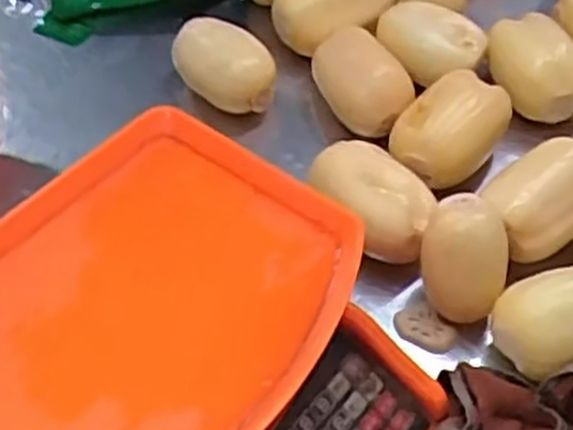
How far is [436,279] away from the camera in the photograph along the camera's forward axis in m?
0.613

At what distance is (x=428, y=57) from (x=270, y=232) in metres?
0.295

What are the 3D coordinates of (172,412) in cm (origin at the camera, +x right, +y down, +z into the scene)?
(-6.2, 10.9, 48.2)

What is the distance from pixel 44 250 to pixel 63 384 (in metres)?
0.096

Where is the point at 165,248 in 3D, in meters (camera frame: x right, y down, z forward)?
(-0.077, 0.021, 0.555)

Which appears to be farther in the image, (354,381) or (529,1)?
(529,1)

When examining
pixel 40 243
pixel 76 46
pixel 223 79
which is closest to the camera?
pixel 40 243

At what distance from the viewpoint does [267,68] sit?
74.9 cm

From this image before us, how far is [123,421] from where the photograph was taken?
19.05 inches

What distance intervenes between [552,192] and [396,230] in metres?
0.120

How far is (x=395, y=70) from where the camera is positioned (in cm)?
73.3

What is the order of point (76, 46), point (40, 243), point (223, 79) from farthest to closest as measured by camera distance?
point (76, 46), point (223, 79), point (40, 243)

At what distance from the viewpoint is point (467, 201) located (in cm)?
60.8

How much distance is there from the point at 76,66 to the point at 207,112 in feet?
0.458

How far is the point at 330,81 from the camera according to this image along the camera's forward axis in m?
0.754

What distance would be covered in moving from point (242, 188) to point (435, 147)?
195 millimetres

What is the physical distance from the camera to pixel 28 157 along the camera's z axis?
2.569ft

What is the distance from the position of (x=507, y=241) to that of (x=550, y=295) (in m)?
0.057

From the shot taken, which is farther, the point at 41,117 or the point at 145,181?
the point at 41,117

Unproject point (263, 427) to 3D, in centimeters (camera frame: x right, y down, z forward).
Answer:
(-1.2, 11.4, 46.5)

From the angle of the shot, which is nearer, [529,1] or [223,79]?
[223,79]

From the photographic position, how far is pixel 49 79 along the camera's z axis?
31.92 inches

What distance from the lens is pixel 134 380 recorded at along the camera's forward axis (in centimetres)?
50.3
